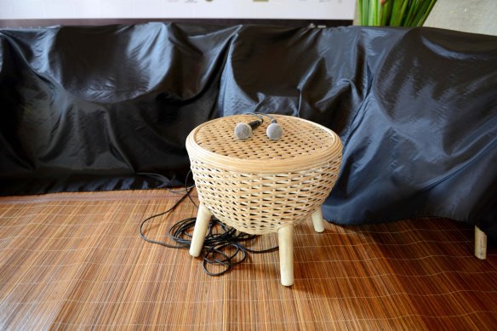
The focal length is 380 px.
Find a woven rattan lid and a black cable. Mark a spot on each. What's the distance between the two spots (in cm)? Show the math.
Woven rattan lid: at (263, 149), depth: about 107.4 cm
Black cable: at (211, 241), depth: about 130.5 cm
Gap in the image plane: about 34.8 cm
Depth gap = 130.5 - 107.4 = 23.1 cm
Distance = sqrt(gap in the image plane^2 + depth gap^2) = sqrt(34.8^2 + 23.1^2) = 41.8 cm
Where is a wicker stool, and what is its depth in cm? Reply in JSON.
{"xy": [263, 179], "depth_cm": 99.6}
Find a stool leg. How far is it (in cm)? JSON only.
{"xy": [286, 254], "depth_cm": 109.6}
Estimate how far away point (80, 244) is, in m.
1.287
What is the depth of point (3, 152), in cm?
160.0
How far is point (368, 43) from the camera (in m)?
1.476
